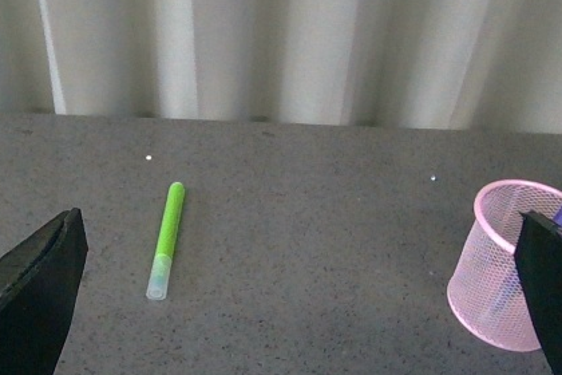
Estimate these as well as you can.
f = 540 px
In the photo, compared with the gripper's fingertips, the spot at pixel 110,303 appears lower.
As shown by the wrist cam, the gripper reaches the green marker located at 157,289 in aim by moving down.
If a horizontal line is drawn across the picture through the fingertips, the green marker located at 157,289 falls below it.
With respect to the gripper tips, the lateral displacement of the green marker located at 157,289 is 8.1 cm left.
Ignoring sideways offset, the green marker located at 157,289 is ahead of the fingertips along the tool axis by 22.4 cm.
